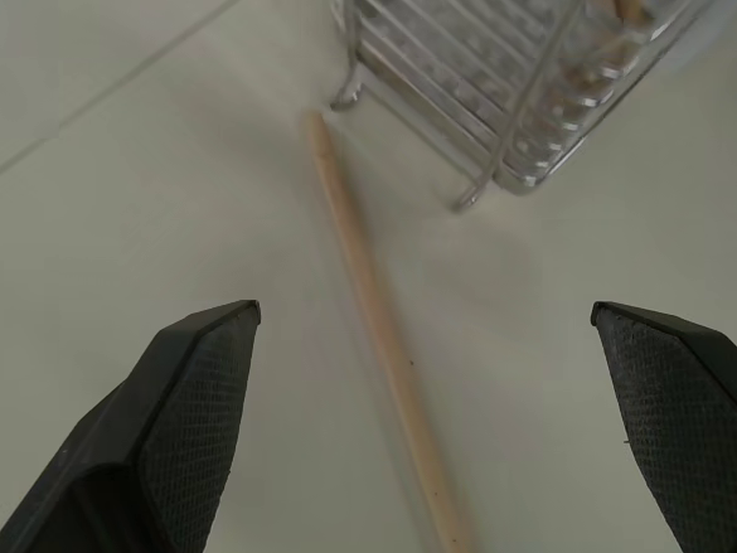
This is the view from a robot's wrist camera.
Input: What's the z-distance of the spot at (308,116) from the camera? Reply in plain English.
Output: Along the camera's viewing axis, the spot at (308,116) is 18.6 cm out.
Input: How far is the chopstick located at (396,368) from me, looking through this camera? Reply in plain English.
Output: The chopstick located at (396,368) has a depth from the camera of 16.3 cm.
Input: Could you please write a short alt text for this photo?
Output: A thin wooden stick lies on a pale surface near a metal wire basket, between two dark gripper fingers.
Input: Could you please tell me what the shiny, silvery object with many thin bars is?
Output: It looks like a metal wire basket or rack.
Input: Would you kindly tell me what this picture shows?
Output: It shows a close view of a light surface with a slender tan stick lying on it, a silvery wire rack at the top, and a black gripper finger on each side.
